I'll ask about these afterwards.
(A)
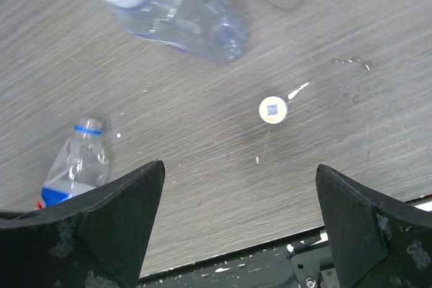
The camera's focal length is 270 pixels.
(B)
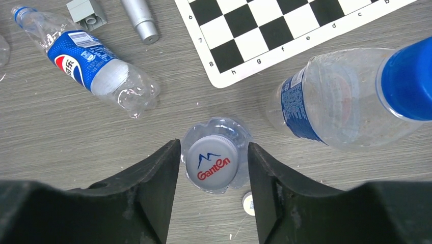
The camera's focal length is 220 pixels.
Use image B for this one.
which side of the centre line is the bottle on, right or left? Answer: Left.
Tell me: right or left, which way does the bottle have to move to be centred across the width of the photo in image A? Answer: Right.
